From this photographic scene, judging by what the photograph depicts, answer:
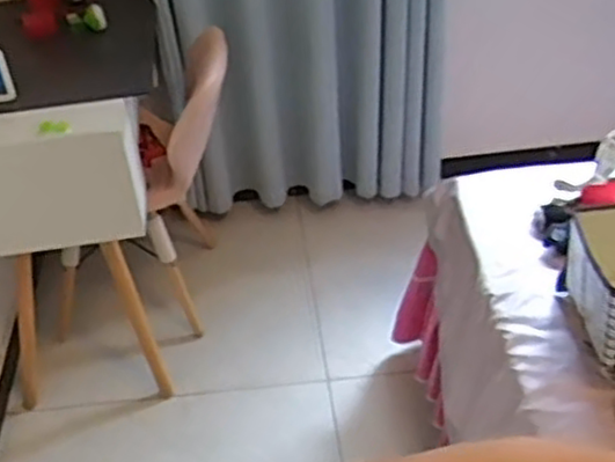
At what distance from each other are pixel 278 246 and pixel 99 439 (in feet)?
2.663

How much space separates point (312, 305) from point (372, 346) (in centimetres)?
18.7

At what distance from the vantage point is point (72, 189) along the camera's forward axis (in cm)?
156.2

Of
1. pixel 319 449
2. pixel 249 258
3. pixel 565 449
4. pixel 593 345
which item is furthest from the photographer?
pixel 249 258

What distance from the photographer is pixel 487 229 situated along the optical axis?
1.529 meters

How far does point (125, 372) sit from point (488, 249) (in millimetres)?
985

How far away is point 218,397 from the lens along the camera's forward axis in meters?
1.860

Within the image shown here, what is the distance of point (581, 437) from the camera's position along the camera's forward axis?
1.190 meters

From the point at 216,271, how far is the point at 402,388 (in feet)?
2.382

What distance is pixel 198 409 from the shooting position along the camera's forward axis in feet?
6.036

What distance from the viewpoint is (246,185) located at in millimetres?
2415

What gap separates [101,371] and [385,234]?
0.871 metres

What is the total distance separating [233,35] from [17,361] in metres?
1.025

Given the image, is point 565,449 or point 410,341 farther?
point 410,341

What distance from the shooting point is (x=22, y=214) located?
5.180 feet

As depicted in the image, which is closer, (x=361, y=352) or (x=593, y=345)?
(x=593, y=345)

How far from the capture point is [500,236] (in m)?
1.510

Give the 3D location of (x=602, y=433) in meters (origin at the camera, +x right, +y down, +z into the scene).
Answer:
(0.427, 0.294, 1.178)

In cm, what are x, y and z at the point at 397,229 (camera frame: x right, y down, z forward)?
(25.7, -0.3, 230.6)

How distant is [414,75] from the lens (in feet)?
8.055

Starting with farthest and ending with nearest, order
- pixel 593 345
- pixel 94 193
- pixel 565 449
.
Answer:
1. pixel 94 193
2. pixel 593 345
3. pixel 565 449

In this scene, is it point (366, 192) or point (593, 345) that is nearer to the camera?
point (593, 345)

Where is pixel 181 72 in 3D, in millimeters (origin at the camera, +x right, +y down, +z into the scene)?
(-332, -417, 2102)
